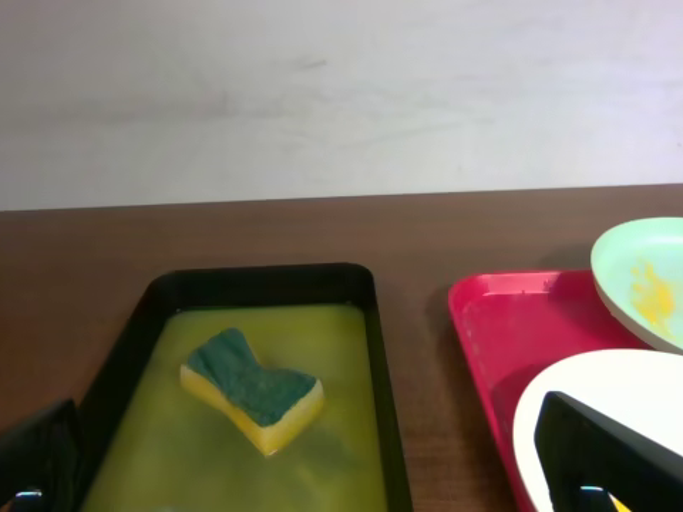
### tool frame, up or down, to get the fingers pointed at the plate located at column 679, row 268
Down.

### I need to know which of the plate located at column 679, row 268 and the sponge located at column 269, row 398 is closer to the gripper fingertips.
The sponge.

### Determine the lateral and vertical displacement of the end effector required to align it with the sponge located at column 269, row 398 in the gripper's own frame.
2.6 cm to the left, then 13.0 cm down.

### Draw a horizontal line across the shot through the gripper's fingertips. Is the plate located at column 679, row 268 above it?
Yes.

